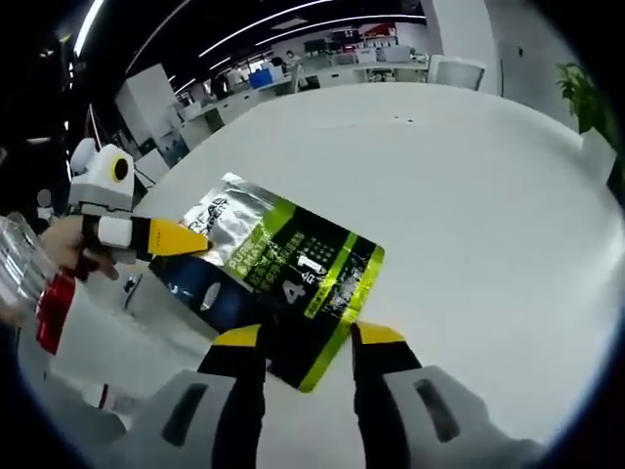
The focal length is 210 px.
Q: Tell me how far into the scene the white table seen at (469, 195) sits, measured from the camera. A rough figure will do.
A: 16 cm
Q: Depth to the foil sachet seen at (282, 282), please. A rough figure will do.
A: 14 cm
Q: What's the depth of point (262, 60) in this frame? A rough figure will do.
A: 350 cm
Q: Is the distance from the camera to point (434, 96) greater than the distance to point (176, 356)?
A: yes
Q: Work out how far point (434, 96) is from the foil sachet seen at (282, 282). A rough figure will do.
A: 64 cm
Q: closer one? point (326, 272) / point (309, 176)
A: point (326, 272)
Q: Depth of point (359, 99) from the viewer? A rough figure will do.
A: 48 cm
